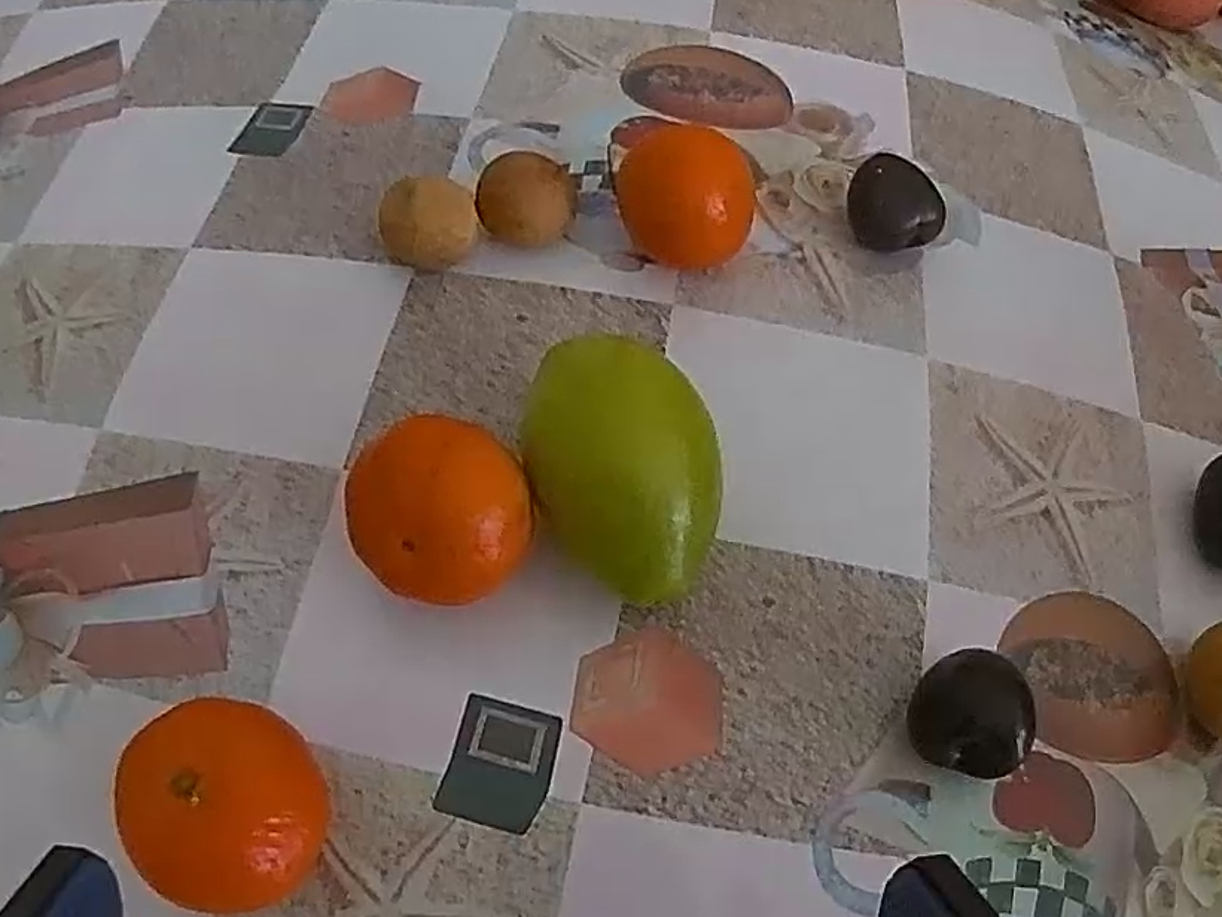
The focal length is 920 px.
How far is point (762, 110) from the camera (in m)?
0.245
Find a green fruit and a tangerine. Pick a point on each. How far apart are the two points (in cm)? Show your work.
Green fruit: pixel (621, 435), depth ≈ 16.7 cm
Tangerine: pixel (216, 791), depth ≈ 14.8 cm
Offset across the image ≈ 9.4 cm
Depth offset = 16.7 − 14.8 = 1.9 cm
Straight-line distance = √(offset across the image² + depth offset²) = √(9.4² + 1.9²) = 9.6 cm
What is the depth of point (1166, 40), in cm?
26.5
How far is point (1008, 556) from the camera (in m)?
0.188
